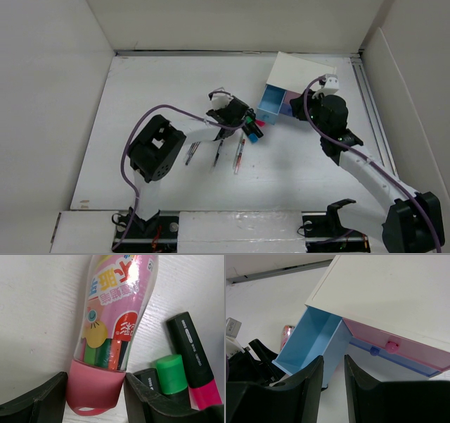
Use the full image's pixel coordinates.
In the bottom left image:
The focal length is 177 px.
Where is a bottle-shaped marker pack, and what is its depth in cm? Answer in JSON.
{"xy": [115, 304], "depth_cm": 11.5}
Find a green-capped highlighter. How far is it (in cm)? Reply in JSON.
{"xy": [172, 374], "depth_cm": 16.3}
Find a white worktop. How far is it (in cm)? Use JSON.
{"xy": [2, 313], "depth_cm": 13.7}
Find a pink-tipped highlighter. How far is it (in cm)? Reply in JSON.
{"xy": [193, 358], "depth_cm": 16.8}
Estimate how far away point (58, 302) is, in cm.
14.6
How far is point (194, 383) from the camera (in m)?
0.173
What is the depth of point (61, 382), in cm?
12.7
